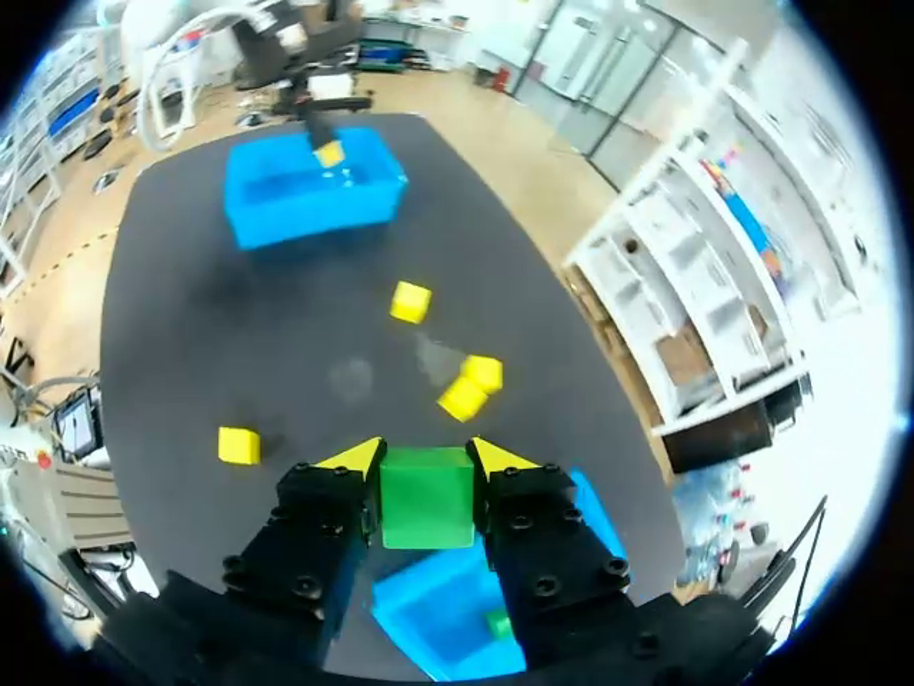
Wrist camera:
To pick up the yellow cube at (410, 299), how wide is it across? 39 millimeters
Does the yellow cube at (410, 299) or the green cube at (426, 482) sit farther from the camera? the yellow cube
